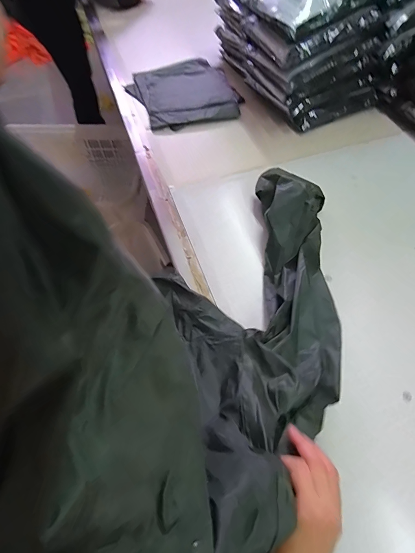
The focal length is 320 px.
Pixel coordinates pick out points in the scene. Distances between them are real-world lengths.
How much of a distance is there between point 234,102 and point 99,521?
106.8 centimetres

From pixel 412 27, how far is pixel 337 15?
0.739 ft

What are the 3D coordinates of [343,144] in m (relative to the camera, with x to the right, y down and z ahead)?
(0.374, -0.364, 0.877)

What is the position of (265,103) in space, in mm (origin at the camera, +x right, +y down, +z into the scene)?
(178, -536, 982)

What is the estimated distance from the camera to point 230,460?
0.32 metres

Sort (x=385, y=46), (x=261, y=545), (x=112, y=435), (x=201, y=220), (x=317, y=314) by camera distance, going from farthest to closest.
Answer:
1. (x=385, y=46)
2. (x=201, y=220)
3. (x=317, y=314)
4. (x=261, y=545)
5. (x=112, y=435)

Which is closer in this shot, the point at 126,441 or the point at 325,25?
the point at 126,441

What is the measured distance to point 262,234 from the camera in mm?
732

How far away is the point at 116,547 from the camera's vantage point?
19.4cm

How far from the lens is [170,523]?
0.22m

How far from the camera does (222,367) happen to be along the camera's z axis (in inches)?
19.41

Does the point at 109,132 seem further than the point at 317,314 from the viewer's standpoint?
Yes

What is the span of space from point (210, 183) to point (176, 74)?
0.53 meters

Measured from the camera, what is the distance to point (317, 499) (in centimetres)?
29.9

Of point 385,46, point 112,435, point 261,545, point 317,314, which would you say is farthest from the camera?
point 385,46

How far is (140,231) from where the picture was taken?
3.820ft

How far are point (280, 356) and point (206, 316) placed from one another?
0.472ft

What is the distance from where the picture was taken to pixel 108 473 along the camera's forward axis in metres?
0.15

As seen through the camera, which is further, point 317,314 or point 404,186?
point 404,186

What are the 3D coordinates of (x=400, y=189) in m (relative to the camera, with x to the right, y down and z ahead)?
(0.473, -0.214, 0.781)

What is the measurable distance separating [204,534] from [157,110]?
990 millimetres

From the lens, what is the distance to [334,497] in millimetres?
311

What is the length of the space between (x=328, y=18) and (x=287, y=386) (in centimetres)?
85.0
